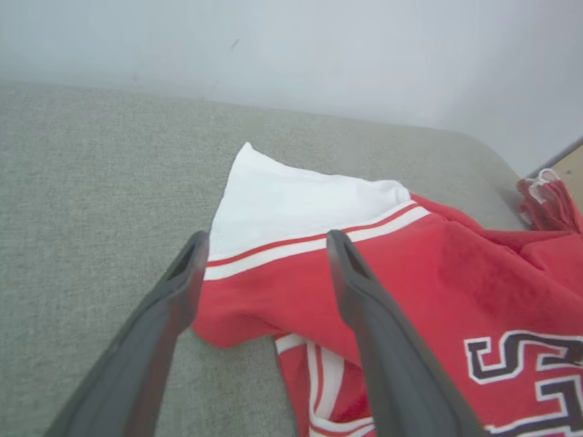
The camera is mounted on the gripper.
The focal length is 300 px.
**Question:** Tell me the distance from the viewpoint to the surface at (310, 212).
A) 32.1 cm B) 14.5 cm C) 21.6 cm D) 47.8 cm
**Answer:** C

**Question:** What distance is the surface at (16, 186) from the camera at?
A) 6.7 cm B) 29.9 cm C) 14.2 cm D) 63.4 cm
**Answer:** C

**Question:** Find the distance between the surface at (146, 68) and the camera.
A) 35.8 cm B) 18.1 cm
**Answer:** A

